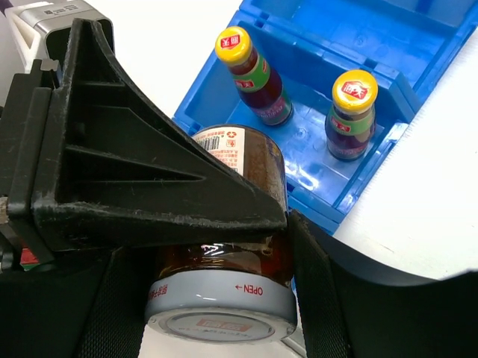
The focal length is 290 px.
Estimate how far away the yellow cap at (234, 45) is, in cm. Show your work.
Real size ≈ 3.2 cm
Endpoints: (220, 60), (247, 33)
Size in the image = √((247 − 220)² + (60 − 33)²) = 38 px
Distance = focal length × real size / size in the image = 290 × 3.2 / 38 = 24.4 cm
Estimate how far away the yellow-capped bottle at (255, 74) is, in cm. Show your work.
Real size ≈ 4.0 cm
Endpoints: (236, 86), (269, 67)
Size in the image = √((269 − 236)² + (86 − 67)²) = 38 px
Distance = focal length × real size / size in the image = 290 × 4.0 / 38 = 30.5 cm
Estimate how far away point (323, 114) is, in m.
0.411
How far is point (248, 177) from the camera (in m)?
0.128
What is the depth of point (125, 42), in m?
0.543
